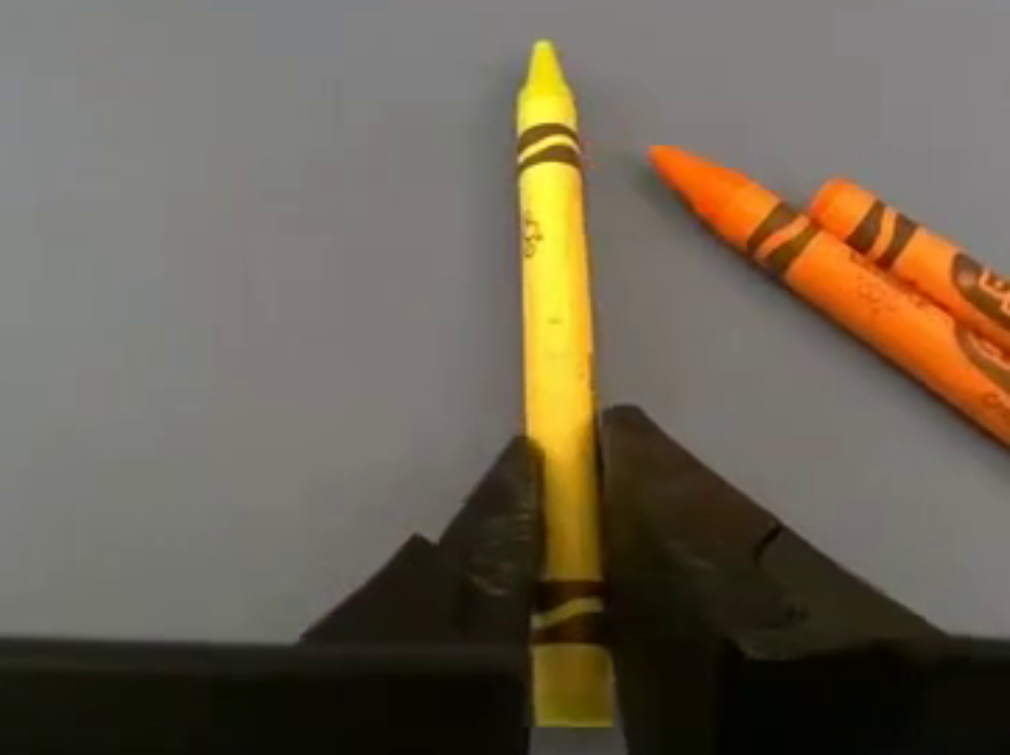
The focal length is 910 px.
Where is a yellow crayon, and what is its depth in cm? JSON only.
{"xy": [574, 669], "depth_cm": 8.7}
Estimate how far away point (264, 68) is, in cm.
12.4
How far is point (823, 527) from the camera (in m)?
0.096
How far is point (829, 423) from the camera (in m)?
0.101
